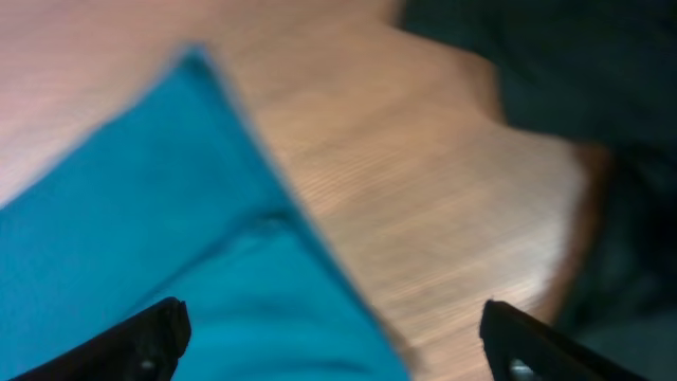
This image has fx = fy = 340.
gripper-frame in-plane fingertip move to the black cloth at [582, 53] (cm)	right 16.0, then up 6.0
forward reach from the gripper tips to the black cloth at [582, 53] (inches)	6.6
